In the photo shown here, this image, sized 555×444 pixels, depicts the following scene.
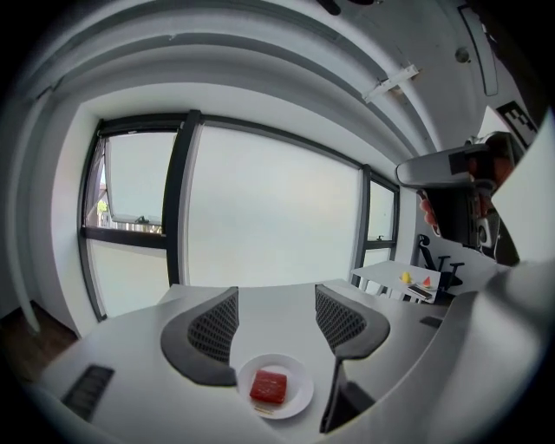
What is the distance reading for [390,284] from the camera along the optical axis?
2.067 ft

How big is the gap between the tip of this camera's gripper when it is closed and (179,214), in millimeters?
837

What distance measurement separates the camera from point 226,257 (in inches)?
34.26

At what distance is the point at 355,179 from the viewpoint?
1273mm

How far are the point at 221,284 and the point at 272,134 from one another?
3.866 ft

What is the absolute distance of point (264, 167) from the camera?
3.013 feet

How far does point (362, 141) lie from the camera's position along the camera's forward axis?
33.18 inches

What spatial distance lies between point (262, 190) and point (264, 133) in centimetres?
44.1

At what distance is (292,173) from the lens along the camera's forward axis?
1.001 meters

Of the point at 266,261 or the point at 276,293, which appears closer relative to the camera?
the point at 276,293

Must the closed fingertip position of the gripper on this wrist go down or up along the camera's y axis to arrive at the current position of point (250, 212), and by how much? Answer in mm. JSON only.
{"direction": "up", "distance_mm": 130}

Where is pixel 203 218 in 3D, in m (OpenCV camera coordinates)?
(-0.494, -0.032, 0.800)

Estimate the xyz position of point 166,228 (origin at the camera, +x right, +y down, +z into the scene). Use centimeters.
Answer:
(-66.0, 2.8, 64.3)

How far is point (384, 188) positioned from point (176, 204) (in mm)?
2202

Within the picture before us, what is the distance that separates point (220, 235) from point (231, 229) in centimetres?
8.2

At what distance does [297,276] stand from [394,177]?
1726mm

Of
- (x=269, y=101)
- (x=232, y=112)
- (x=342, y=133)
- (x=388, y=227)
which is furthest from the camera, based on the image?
(x=388, y=227)

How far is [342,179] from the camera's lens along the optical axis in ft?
3.933

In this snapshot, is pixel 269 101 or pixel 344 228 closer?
pixel 269 101

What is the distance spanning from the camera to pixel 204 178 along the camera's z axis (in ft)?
2.563

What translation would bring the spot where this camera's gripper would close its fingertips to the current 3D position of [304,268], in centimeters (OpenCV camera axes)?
(22.9, 34.0, 99.6)

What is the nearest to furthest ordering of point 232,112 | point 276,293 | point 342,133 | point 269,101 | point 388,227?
point 276,293 → point 269,101 → point 232,112 → point 342,133 → point 388,227

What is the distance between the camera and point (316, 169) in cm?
108.0

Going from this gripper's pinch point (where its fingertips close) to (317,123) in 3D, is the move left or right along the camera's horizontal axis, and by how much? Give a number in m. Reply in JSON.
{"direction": "right", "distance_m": 0.266}

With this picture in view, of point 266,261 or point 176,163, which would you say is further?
point 266,261

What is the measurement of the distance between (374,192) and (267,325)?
1700 mm

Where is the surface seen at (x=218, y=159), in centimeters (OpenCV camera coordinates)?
(-40.5, -44.6, 80.3)
